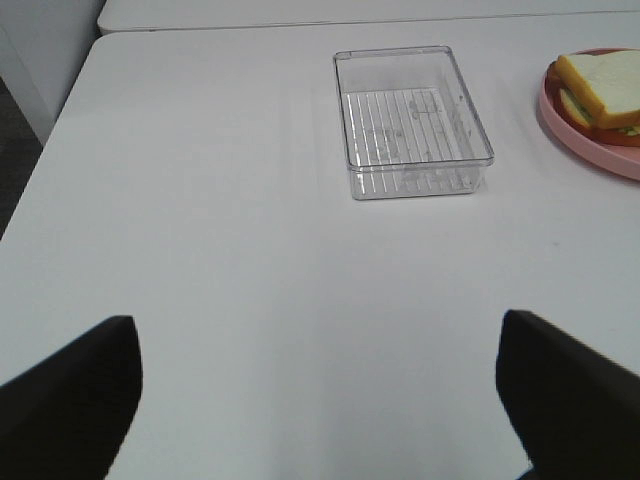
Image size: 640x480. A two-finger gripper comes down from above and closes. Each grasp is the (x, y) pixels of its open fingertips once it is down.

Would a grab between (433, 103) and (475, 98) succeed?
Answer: Yes

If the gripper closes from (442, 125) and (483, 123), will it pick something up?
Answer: Yes

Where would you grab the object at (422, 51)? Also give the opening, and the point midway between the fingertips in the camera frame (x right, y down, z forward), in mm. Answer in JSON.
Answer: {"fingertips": [[437, 126], [475, 95]], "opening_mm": 71, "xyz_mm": [148, -115, 529]}

